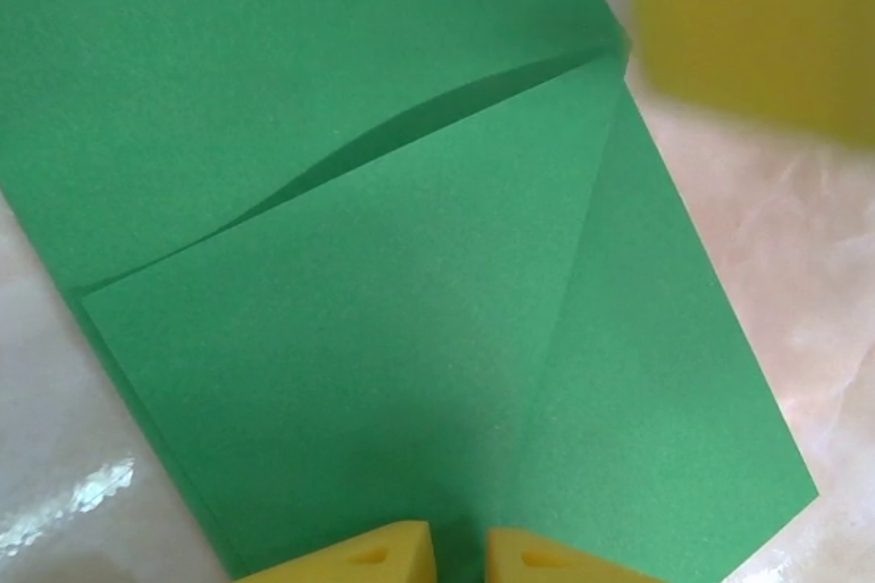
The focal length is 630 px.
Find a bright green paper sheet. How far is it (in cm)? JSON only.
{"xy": [342, 194], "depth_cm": 9.3}
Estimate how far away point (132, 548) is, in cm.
8.1
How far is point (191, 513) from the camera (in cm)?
8.4
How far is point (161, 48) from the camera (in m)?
0.09
